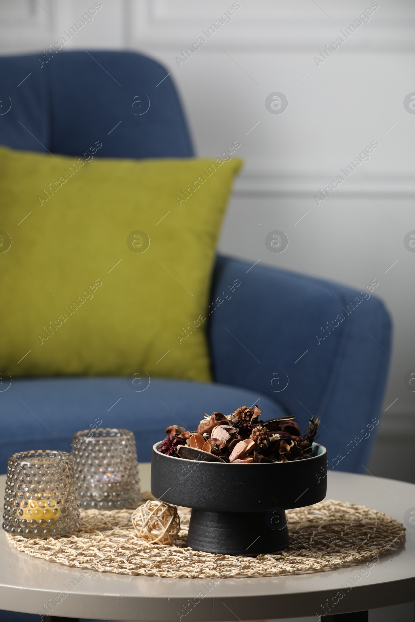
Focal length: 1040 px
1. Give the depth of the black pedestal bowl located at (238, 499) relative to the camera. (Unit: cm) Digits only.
95.7
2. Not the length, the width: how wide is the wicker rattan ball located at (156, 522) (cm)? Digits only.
4.8
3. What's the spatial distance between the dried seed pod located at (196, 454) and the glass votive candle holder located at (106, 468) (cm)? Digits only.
21.3
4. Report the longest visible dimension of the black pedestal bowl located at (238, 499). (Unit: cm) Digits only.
15.8
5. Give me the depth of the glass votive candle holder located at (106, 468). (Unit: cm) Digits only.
115.9
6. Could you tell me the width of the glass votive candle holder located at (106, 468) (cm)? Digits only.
7.1
